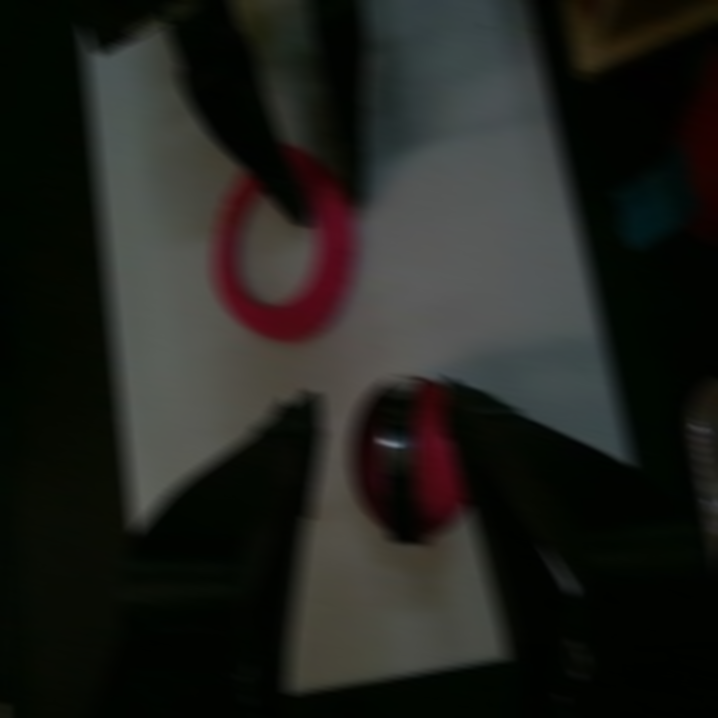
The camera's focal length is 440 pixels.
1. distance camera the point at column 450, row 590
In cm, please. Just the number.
22.3
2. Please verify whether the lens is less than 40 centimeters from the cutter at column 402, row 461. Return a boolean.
true
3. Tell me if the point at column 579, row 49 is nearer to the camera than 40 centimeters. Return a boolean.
true
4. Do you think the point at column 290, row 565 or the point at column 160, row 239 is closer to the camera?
point at column 290, row 565
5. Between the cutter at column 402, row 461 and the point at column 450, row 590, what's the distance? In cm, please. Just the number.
8.7
